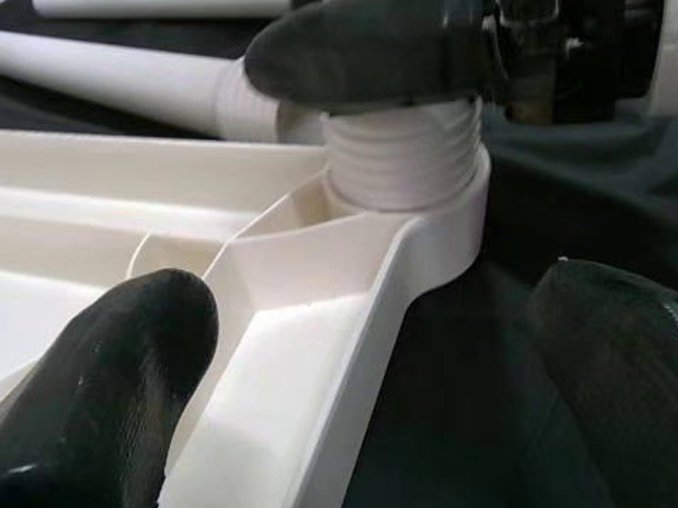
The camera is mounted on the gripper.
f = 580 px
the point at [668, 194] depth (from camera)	218 mm
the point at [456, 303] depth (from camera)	194 mm
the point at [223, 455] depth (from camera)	155 mm
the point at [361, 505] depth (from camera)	147 mm
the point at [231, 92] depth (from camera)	252 mm
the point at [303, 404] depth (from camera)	163 mm
